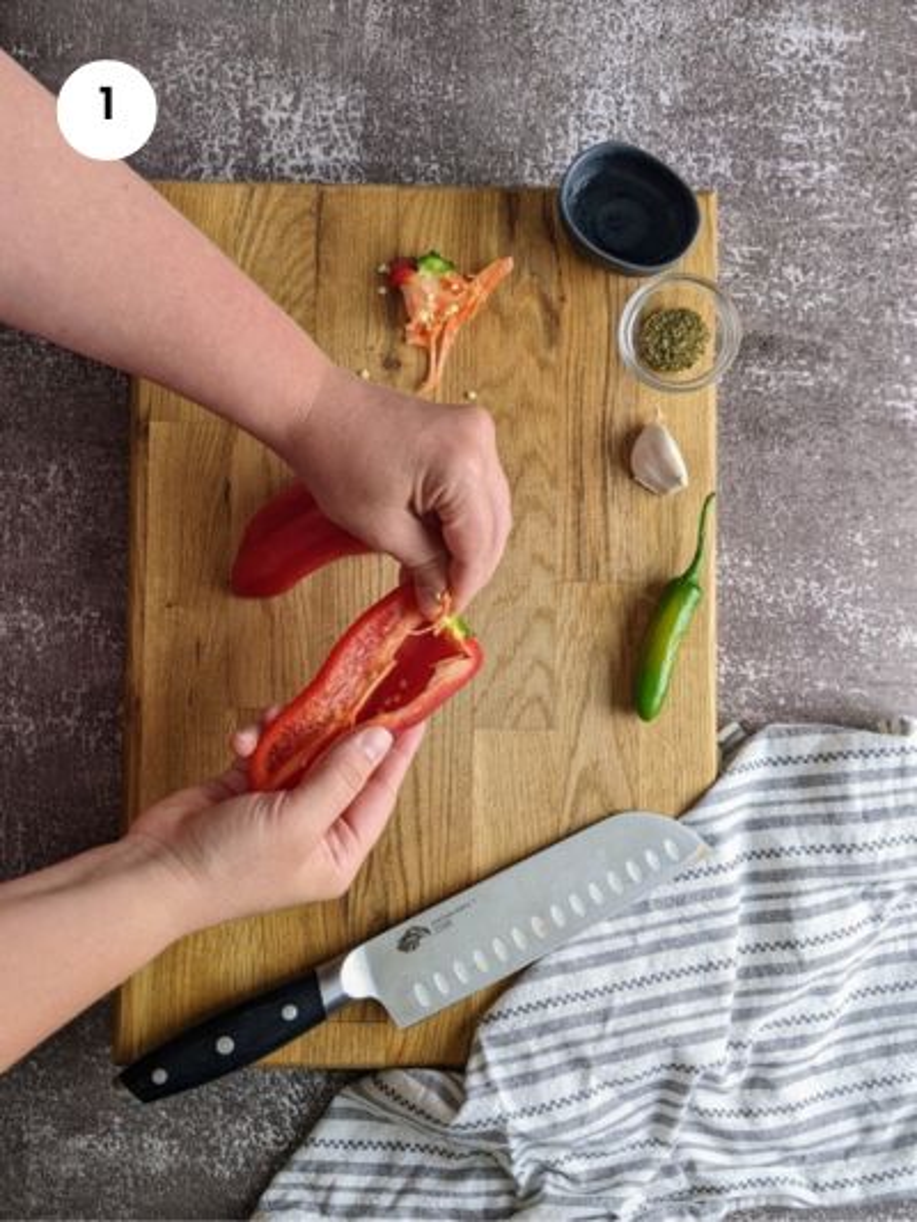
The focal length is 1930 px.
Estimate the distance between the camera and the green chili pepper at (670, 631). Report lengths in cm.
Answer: It's roughly 97.4 cm from the lens.
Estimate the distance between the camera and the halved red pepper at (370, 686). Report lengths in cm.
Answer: It's roughly 94.6 cm from the lens.
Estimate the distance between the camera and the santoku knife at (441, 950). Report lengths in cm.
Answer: It's roughly 97.2 cm from the lens.
